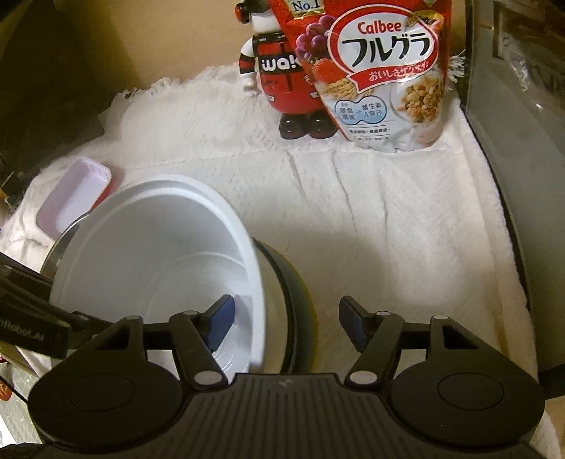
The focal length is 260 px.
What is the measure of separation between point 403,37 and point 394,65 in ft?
0.14

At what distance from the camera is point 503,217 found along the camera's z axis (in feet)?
0.54

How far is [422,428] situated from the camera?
0.04 m

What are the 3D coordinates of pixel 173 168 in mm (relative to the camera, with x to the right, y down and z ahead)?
(-180, -107, 396)

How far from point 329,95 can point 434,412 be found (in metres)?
0.30

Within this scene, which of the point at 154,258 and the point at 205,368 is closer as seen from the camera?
the point at 205,368

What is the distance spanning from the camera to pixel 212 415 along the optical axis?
0.135 ft

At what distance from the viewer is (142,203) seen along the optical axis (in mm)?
123

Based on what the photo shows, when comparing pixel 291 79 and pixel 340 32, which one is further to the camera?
pixel 291 79

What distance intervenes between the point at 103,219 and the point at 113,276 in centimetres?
3.4

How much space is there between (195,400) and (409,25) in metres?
0.36

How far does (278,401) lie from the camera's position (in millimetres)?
46

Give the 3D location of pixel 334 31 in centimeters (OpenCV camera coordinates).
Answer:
(5.4, -21.1, 21.0)

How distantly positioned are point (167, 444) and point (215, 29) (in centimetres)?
50.3

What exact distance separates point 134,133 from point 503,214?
1.944ft

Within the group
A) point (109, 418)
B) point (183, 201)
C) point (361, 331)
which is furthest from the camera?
point (183, 201)

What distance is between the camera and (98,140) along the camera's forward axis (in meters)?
0.47

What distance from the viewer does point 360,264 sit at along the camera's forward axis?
0.731 ft

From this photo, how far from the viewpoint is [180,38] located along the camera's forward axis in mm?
359

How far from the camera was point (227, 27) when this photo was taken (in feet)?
1.09

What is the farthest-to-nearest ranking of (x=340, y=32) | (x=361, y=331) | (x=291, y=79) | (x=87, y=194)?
(x=87, y=194), (x=291, y=79), (x=340, y=32), (x=361, y=331)

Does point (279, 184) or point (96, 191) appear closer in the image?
point (279, 184)

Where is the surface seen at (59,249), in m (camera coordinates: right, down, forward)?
(-0.318, 0.022, 0.270)
